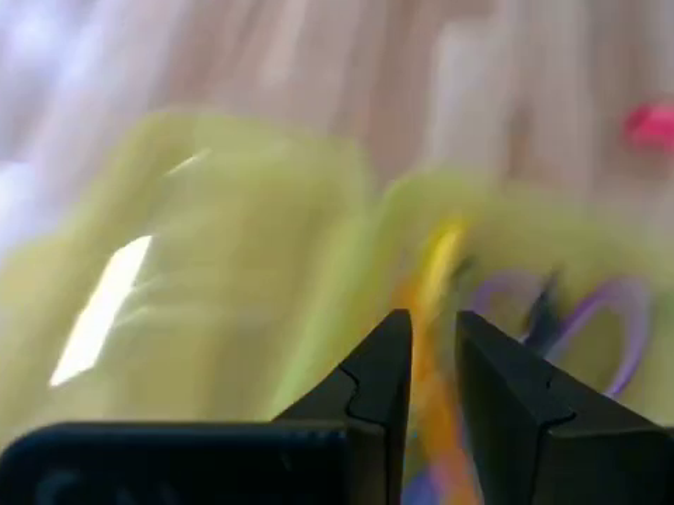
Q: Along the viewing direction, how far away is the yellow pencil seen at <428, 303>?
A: The camera sees the yellow pencil seen at <428, 303> at a depth of 21.7 cm.
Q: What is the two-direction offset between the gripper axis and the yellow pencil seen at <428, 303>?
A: Aligning the claw with the yellow pencil seen at <428, 303> in gripper coordinates takes 0.4 cm right and 4.0 cm down.
